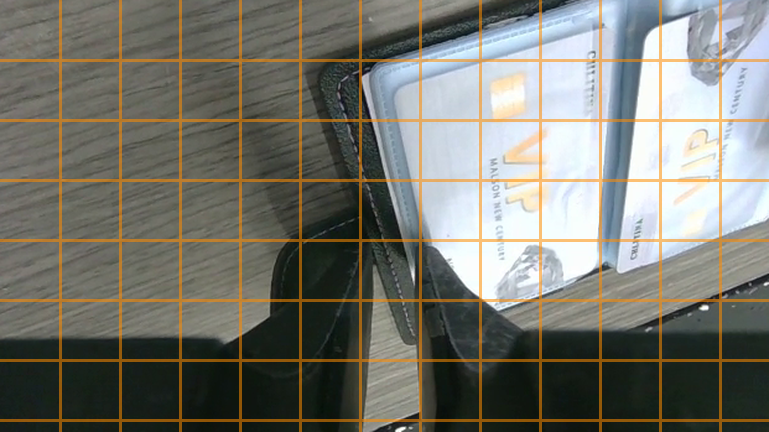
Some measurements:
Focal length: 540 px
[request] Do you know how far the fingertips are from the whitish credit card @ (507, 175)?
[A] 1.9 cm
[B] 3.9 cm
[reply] B
